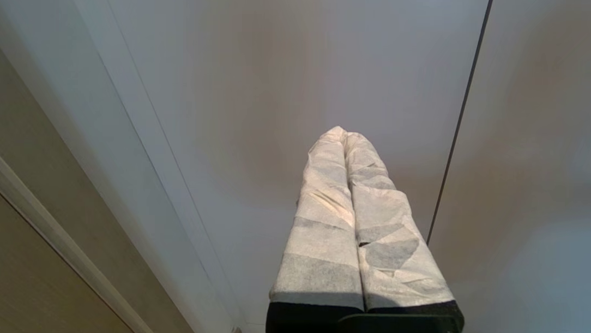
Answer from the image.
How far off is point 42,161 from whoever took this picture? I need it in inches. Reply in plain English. The depth of point 42,161 is 18.4 in.
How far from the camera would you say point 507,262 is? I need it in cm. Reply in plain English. Looking through the camera, point 507,262 is about 61.8 cm away.
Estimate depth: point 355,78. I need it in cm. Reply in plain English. Along the camera's viewing axis, point 355,78 is 44.2 cm out.
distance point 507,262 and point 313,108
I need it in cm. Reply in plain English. distance from point 507,262 to point 313,108 is roughly 45.8 cm
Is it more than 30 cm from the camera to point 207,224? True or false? true
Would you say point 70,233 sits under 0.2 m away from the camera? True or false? false
